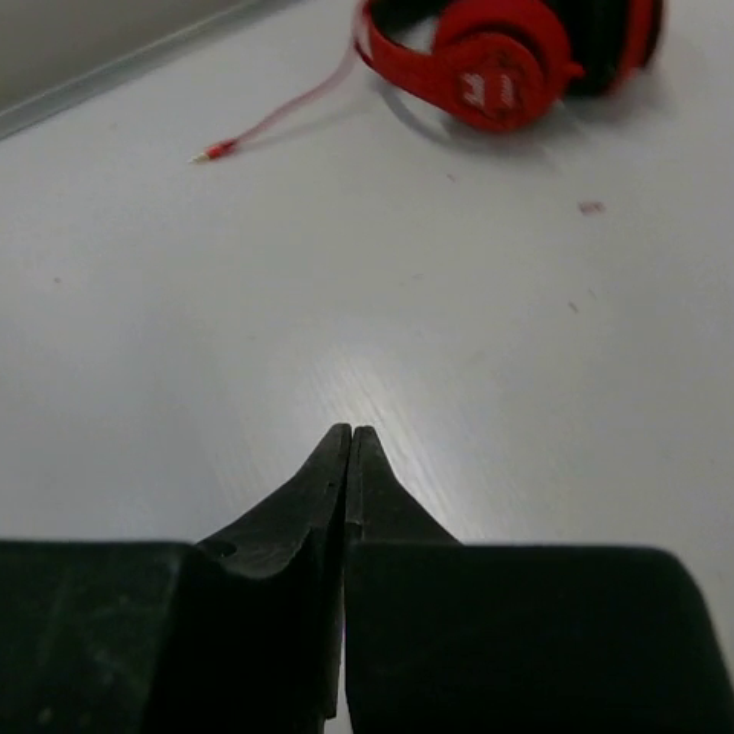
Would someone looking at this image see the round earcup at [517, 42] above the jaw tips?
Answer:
Yep.
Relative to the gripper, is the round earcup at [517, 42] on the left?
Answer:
nope
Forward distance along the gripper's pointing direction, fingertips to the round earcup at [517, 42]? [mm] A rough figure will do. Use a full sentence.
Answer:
Along where the gripper points, the separation between its tips and the round earcup at [517, 42] is 275 mm.
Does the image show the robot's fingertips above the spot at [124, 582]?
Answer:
Yep.
